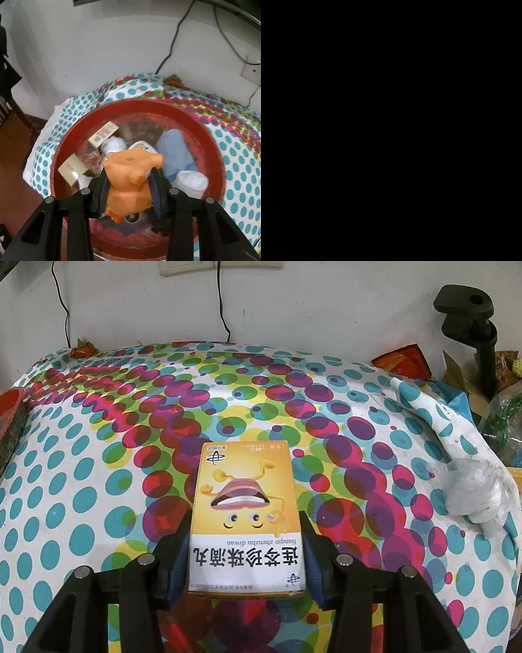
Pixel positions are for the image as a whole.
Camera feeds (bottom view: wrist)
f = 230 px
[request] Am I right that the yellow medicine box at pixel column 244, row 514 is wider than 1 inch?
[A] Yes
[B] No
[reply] [A]
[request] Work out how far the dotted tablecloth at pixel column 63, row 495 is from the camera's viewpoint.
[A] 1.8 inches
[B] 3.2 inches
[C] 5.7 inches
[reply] [C]
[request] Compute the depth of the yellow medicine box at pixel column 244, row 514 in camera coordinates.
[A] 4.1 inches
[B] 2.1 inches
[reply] [A]
